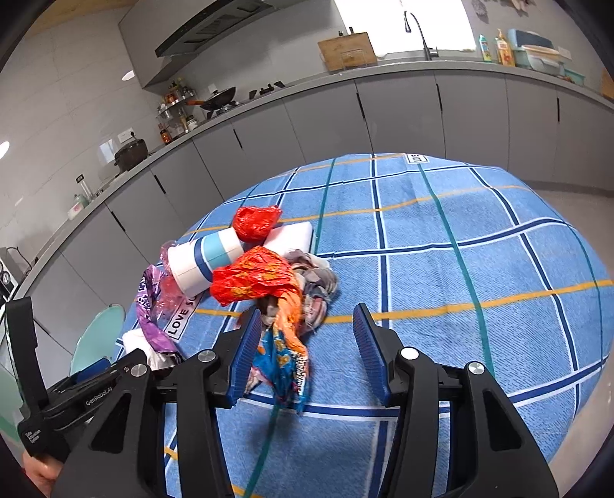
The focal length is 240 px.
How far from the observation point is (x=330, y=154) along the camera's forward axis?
4.381 ft

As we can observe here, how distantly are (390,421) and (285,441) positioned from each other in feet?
0.238

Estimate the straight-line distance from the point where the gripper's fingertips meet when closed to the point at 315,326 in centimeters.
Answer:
6.6

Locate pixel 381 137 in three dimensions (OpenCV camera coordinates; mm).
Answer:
(428, -636, 1153)

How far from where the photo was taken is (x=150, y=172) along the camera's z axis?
4.051ft

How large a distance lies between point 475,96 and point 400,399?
4.580 ft

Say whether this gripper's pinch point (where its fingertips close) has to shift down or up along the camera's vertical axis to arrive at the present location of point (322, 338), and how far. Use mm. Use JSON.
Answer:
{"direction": "down", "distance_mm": 34}

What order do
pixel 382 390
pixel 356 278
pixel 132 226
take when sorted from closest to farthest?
pixel 382 390 < pixel 356 278 < pixel 132 226

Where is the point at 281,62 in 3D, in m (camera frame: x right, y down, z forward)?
(-0.173, -1.481, 1.402)

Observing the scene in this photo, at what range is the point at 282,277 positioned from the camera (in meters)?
0.177

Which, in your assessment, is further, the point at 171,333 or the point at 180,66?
the point at 180,66

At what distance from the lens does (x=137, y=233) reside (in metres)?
1.190

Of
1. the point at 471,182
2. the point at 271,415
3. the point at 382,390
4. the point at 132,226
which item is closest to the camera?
the point at 382,390

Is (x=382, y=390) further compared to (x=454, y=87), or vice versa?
(x=454, y=87)

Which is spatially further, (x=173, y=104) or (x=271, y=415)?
(x=173, y=104)

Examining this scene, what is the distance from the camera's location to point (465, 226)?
8.34 inches

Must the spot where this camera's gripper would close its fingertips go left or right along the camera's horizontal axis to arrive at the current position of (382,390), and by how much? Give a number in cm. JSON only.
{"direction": "right", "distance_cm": 2.5}

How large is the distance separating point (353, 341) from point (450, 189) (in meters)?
0.233

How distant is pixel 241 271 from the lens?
7.35 inches

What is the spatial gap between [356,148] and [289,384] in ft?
4.422

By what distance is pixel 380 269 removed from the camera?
220 mm

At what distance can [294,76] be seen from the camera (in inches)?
57.89

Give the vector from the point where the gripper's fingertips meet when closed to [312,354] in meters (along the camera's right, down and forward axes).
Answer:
(0.006, 0.045, 0.047)

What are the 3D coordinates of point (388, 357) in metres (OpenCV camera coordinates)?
(0.031, 0.039, 0.077)

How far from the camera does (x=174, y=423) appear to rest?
145 millimetres

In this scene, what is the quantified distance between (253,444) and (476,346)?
0.577 feet
